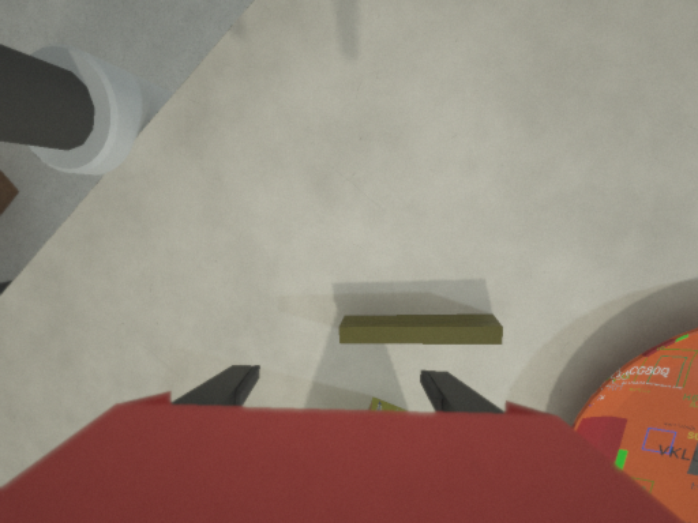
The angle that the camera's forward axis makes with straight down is 14 deg.
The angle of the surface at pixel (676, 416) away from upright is 90 deg.
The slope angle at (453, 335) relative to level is 0 deg.
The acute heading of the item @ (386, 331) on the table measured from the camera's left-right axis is 4 deg.
